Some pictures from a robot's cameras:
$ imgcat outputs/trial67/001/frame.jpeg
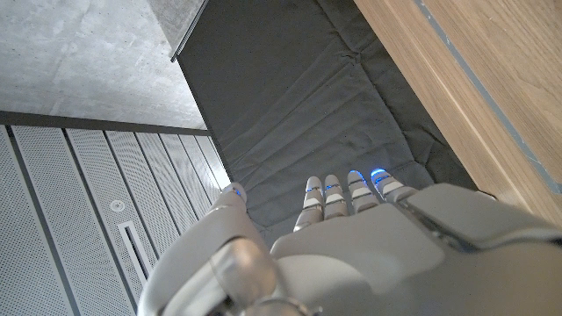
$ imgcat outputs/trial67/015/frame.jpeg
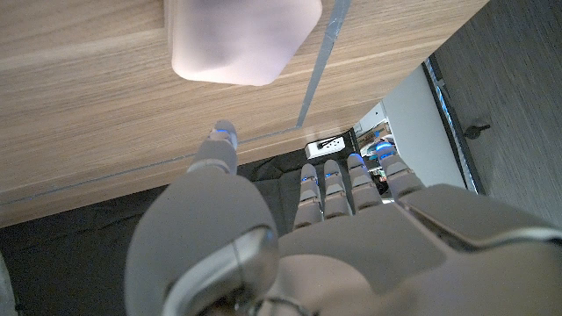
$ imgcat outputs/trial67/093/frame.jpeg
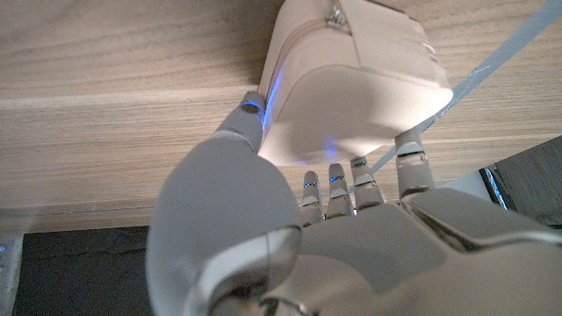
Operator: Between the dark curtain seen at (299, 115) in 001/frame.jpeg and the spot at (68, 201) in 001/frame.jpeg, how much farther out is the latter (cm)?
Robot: 15.9
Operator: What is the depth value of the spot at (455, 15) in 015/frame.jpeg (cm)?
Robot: 22.9
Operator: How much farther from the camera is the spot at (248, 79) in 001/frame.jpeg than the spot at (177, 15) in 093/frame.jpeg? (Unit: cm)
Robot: 84.0
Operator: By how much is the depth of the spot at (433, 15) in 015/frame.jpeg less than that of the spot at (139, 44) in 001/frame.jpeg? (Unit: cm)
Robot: 83.1
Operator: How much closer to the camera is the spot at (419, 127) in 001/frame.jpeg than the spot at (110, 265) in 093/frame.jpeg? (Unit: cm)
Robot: 14.1
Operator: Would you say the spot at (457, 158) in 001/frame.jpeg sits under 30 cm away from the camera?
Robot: no
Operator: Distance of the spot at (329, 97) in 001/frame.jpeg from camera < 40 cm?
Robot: no
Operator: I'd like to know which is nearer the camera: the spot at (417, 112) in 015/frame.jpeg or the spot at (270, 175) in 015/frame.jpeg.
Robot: spot at (270, 175) in 015/frame.jpeg
